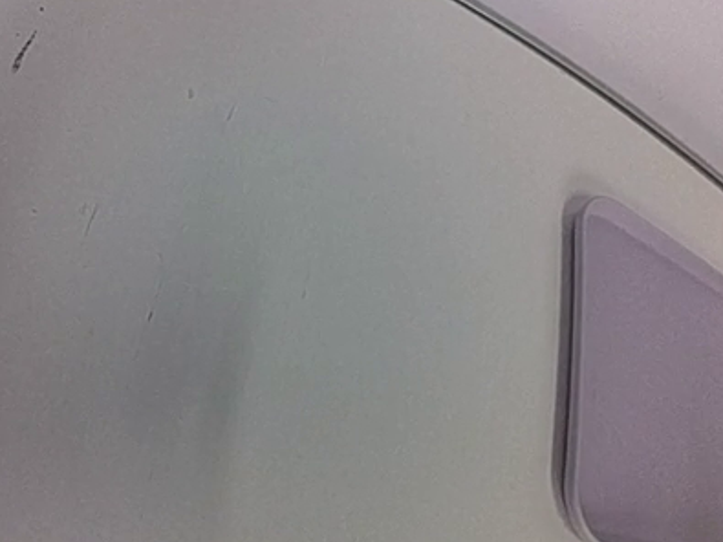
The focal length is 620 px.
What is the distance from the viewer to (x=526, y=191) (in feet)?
1.207

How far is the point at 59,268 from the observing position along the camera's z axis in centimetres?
22.2

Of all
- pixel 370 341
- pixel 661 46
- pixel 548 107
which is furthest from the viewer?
pixel 661 46

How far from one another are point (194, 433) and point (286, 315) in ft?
0.210

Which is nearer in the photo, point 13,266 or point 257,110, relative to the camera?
point 13,266

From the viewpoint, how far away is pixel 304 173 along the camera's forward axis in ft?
0.963

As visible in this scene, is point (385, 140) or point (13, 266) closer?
point (13, 266)

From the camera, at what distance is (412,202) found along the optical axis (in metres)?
0.319

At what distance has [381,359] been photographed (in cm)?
27.6

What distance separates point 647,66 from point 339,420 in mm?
412

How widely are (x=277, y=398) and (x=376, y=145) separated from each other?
0.145 m

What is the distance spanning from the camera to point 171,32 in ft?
0.942

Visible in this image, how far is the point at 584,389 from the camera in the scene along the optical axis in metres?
0.328

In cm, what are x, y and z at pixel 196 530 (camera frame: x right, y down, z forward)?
(-6.1, 9.5, 21.1)

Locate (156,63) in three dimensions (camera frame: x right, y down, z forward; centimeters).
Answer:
(-9.7, -10.0, 27.6)

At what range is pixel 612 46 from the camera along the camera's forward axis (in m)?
0.466

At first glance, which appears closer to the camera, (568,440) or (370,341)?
(370,341)

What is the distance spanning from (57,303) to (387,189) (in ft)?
0.554

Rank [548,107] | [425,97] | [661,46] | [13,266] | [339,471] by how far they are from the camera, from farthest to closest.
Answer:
[661,46]
[548,107]
[425,97]
[339,471]
[13,266]

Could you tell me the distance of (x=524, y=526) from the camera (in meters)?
0.281

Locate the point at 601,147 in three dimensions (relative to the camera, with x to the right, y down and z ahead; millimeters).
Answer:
(177, -91, 431)

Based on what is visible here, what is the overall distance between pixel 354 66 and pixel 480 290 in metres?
0.141

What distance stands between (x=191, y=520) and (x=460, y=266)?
182mm
